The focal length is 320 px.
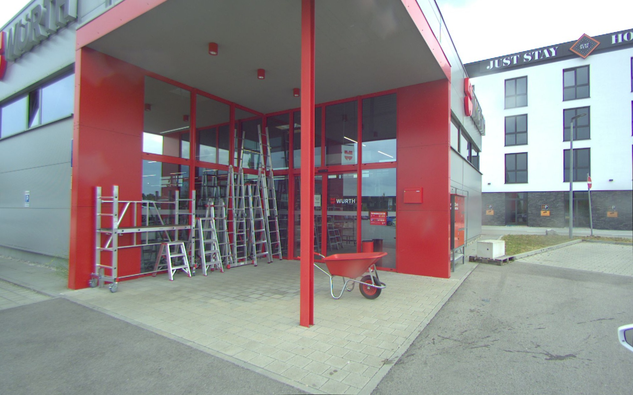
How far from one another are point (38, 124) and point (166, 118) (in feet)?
10.5

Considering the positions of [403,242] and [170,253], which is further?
[403,242]

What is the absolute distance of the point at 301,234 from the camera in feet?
13.1

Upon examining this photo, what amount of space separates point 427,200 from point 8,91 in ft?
38.6

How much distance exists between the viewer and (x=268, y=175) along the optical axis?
8.79m

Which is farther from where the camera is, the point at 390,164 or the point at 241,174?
the point at 241,174

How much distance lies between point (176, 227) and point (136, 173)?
1.26m

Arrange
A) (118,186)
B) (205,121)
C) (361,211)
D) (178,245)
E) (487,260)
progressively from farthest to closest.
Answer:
(205,121), (487,260), (361,211), (178,245), (118,186)

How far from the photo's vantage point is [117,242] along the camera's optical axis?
606cm

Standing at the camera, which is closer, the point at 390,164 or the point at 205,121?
the point at 390,164

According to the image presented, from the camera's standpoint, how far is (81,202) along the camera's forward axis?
5552 millimetres

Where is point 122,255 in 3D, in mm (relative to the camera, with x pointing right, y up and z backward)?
(-3704, -1013, -6129)

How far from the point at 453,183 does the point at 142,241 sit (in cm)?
948

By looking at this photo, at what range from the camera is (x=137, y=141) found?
6403 mm

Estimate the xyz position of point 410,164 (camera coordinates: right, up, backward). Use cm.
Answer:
(199, 75, -706)

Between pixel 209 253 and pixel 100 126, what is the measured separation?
3.16 meters

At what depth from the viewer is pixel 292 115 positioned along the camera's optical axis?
3963 millimetres

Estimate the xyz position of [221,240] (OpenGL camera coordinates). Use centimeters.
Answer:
(-240, -95, -796)

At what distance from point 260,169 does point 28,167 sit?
5934 millimetres

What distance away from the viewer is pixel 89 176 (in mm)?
5678

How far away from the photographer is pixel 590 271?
7414 mm

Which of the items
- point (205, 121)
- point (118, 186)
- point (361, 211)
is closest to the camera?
point (118, 186)

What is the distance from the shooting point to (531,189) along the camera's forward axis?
2744 centimetres
